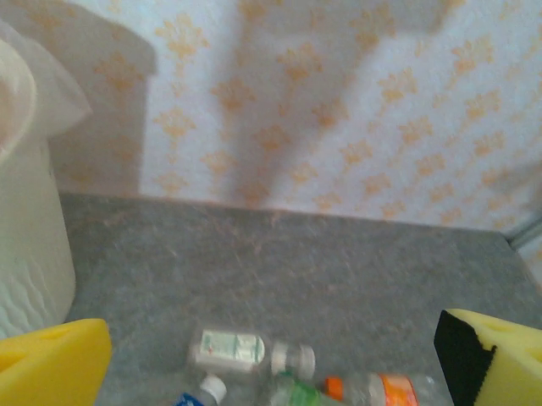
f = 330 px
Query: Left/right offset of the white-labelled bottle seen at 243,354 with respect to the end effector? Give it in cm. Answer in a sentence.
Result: Taken left-right from the claw, the white-labelled bottle seen at 243,354 is located 3 cm to the left.
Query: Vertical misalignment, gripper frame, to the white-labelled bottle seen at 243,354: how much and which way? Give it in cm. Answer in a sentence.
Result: Aligning the fingers with the white-labelled bottle seen at 243,354, as seen in the wrist camera, takes a vertical move of 27 cm down.
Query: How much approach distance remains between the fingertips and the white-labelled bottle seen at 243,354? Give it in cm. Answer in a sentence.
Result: The forward offset of the white-labelled bottle seen at 243,354 from the gripper's fingertips along the gripper's axis is 21 cm.
